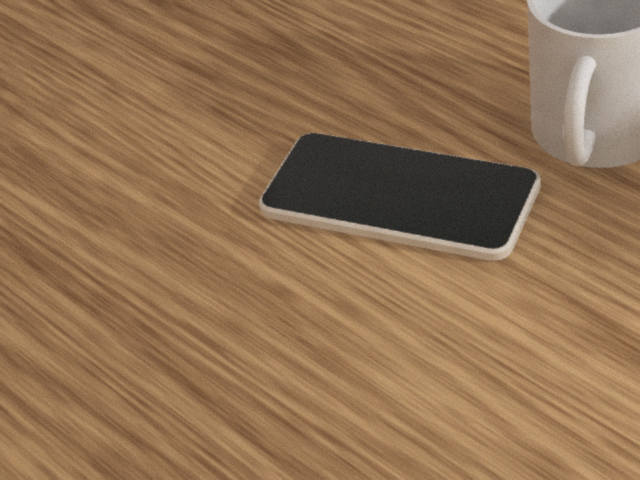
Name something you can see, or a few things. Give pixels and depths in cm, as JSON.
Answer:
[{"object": "mug", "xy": [585, 80], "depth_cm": 74.0}]

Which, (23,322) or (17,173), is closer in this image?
(23,322)

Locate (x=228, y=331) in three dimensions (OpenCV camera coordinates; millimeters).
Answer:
(-46, 46, 745)

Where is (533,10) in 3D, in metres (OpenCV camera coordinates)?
(0.111, -0.120, 0.768)

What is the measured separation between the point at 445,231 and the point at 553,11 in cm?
14.4

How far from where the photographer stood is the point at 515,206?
77.4 cm

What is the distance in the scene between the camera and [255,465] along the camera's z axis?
2.229 feet

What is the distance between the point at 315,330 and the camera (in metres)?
0.738

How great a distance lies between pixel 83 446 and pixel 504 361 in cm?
20.5

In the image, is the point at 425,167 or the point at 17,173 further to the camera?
the point at 17,173

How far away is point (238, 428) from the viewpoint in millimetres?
697

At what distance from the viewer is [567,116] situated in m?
0.741

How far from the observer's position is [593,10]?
82.0 centimetres

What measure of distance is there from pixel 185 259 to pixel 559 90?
0.218 metres

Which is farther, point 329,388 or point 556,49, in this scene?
point 556,49

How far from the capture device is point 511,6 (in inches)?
36.33

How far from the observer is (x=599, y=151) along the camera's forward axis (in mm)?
793

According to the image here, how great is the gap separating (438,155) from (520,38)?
0.416 feet
